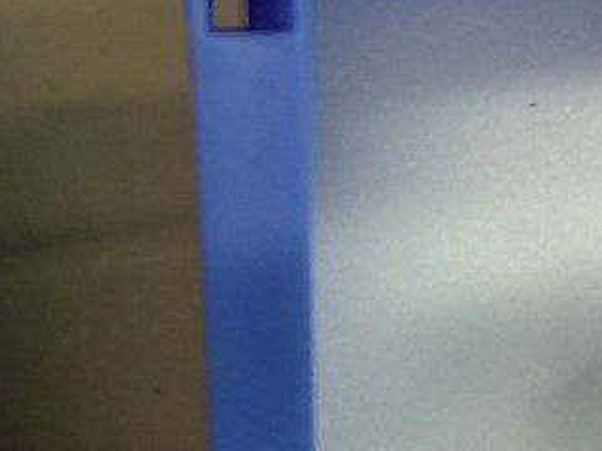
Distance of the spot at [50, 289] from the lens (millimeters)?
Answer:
about 283 mm
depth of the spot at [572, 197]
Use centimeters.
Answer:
about 21.7 cm
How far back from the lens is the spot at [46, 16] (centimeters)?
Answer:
about 26.2 cm
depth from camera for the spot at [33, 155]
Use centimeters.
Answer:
about 27.2 cm
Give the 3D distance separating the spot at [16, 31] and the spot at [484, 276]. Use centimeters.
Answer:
about 15.6 cm
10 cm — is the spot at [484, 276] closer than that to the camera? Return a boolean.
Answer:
false
